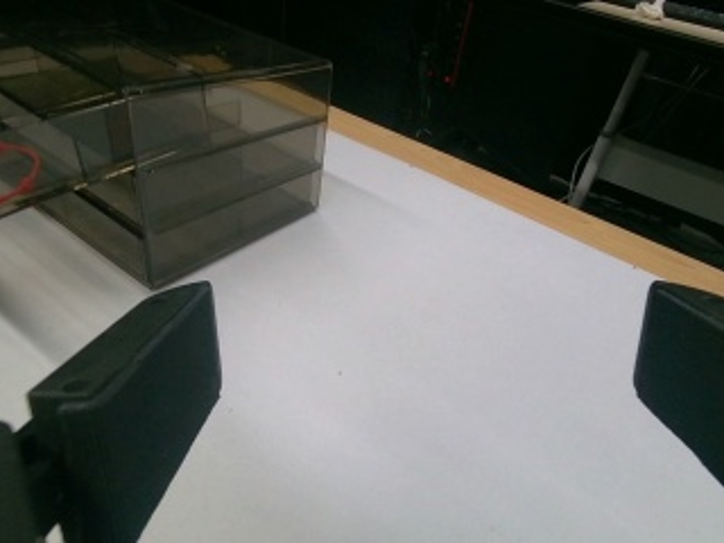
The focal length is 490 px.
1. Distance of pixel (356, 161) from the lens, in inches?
16.8 in.
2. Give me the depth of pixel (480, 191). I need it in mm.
463 mm.
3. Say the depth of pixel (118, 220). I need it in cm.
25.3 cm.
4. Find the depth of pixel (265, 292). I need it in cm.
27.8 cm.
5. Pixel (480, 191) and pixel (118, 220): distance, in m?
0.319 m.
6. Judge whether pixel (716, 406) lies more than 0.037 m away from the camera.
Yes.
